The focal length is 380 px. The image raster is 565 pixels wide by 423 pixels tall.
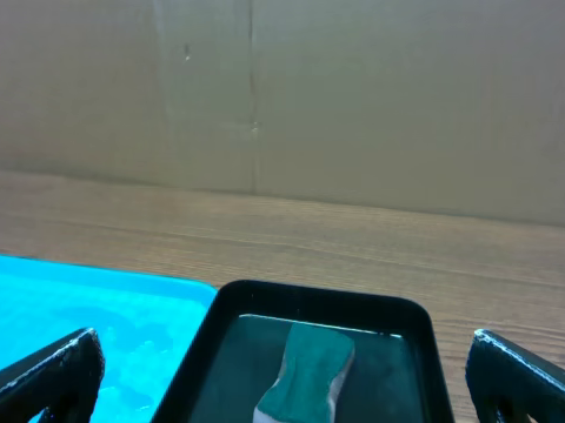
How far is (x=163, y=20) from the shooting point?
0.56m

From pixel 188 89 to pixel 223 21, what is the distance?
0.379 feet

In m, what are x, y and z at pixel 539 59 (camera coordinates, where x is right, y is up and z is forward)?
(0.327, 0.194, 0.480)

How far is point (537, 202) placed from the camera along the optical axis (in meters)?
0.56

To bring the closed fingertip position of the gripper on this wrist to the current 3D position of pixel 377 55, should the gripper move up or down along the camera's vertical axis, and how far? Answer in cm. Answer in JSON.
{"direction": "up", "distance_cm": 24.7}

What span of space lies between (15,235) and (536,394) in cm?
60.7

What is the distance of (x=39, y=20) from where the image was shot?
23.68 inches

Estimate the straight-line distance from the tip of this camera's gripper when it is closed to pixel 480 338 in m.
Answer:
0.05

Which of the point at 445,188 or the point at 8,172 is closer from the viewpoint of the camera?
the point at 445,188

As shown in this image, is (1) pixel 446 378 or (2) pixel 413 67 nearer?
(1) pixel 446 378

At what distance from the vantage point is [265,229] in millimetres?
544

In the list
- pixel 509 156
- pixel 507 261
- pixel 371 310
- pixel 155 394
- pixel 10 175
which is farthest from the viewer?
pixel 10 175

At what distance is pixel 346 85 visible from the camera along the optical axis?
544 mm

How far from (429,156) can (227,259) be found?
330 mm

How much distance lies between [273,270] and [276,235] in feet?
0.28

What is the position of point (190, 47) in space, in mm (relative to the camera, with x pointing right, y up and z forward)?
(-138, 245, 567)

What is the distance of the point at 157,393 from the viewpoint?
0.29 meters

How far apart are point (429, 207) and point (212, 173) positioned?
1.180ft

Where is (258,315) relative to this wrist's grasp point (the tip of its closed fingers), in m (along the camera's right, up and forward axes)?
(-0.023, -0.066, 0.274)

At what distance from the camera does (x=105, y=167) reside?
70.0cm

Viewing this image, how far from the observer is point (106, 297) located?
0.40 meters

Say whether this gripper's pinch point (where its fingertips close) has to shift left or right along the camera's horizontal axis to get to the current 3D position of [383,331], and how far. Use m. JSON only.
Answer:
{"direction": "right", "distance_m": 0.092}

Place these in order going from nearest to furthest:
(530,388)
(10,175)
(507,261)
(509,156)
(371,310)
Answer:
(530,388), (371,310), (507,261), (509,156), (10,175)

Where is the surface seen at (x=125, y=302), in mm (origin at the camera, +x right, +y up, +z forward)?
(-160, -93, 389)

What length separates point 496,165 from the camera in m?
0.55

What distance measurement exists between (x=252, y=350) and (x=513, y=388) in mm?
281
